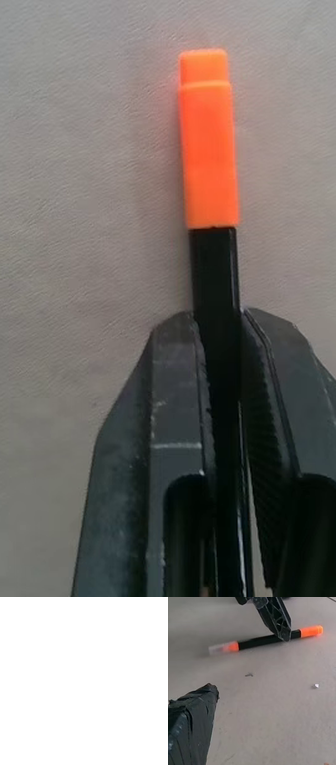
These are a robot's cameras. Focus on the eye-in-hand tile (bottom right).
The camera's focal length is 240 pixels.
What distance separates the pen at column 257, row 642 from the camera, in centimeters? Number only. 26
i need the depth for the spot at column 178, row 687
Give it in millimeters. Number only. 229
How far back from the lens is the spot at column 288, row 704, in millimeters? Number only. 215
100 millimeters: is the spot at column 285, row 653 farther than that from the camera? yes
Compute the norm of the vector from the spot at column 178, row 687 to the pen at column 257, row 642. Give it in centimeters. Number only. 10
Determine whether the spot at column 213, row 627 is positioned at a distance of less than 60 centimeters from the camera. yes
